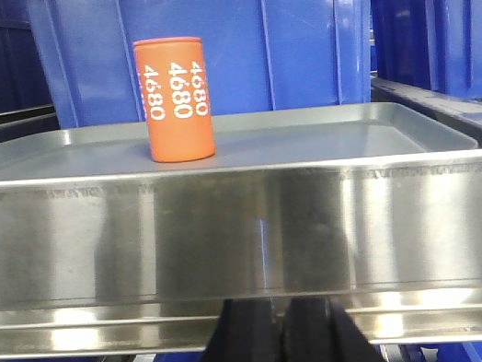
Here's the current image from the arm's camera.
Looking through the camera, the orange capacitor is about 31.1cm away.
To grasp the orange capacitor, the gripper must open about 4.6cm.
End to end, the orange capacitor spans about 8.3cm.
